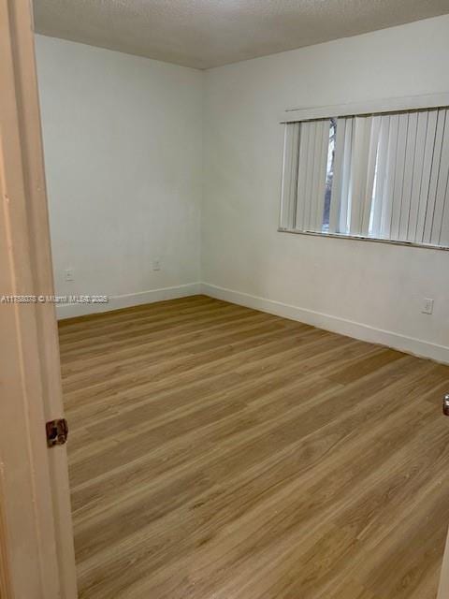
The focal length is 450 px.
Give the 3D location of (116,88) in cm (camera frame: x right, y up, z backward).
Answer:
(-105, 205, -438)

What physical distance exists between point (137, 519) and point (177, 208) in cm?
379

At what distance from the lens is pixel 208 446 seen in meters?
2.37

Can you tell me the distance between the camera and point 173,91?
4.81m

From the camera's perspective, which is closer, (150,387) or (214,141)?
(150,387)

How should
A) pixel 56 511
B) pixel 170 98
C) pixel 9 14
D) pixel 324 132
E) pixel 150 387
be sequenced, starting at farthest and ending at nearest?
pixel 170 98
pixel 324 132
pixel 150 387
pixel 56 511
pixel 9 14

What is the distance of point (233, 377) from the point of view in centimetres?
321

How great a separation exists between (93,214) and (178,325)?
1384 millimetres

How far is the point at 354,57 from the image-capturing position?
3.70 meters

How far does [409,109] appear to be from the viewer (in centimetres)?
341

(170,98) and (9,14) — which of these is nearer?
(9,14)

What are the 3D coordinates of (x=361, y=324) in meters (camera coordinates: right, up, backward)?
(1.22, -0.22, -4.02)

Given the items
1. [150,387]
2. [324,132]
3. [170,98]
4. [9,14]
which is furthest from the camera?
[170,98]

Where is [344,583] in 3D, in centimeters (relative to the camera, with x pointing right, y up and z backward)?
(42, -100, -159)

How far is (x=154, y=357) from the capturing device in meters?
3.56

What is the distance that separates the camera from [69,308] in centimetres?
450

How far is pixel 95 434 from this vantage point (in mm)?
2463

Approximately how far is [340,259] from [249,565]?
116 inches

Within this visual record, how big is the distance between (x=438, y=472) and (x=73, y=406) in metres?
2.05

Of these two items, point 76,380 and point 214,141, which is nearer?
point 76,380

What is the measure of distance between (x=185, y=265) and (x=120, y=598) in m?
4.10

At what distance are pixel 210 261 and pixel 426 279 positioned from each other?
2549 mm

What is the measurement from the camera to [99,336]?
13.1 feet
